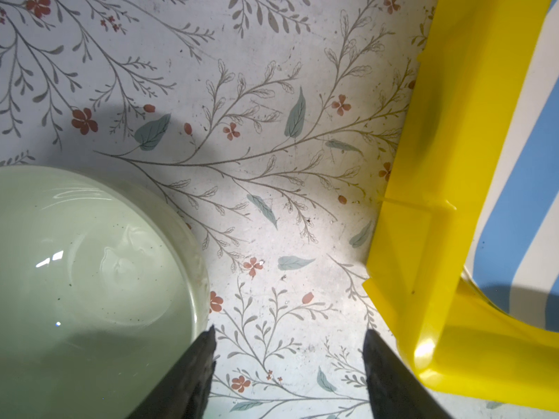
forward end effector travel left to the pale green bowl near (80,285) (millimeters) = 87
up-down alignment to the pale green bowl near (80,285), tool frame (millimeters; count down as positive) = 51
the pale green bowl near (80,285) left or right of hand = left
